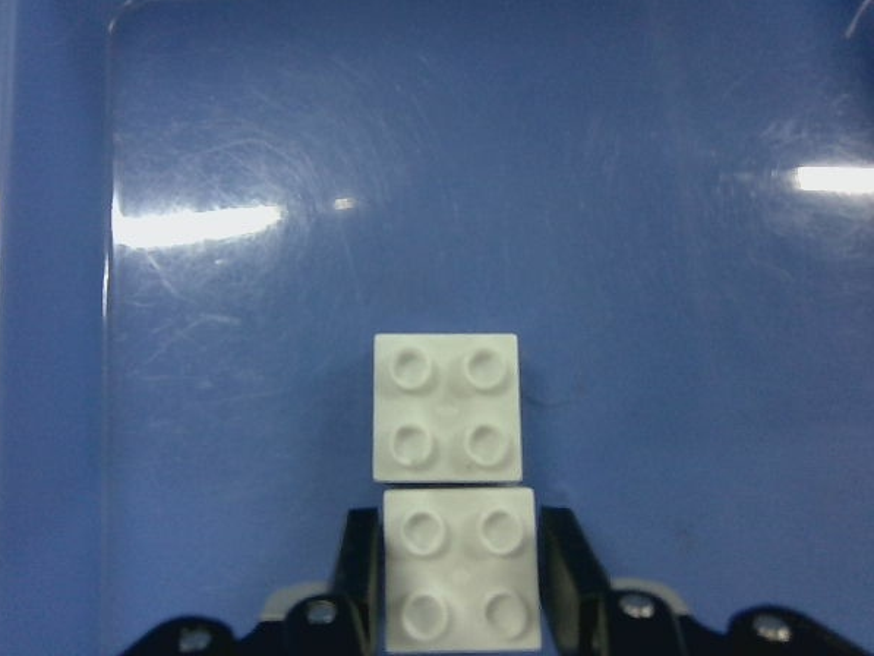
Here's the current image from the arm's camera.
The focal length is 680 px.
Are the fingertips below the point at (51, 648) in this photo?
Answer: no
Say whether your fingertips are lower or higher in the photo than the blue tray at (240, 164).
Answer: lower
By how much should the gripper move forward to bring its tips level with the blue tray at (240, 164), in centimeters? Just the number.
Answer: 3
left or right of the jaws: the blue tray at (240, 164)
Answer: left
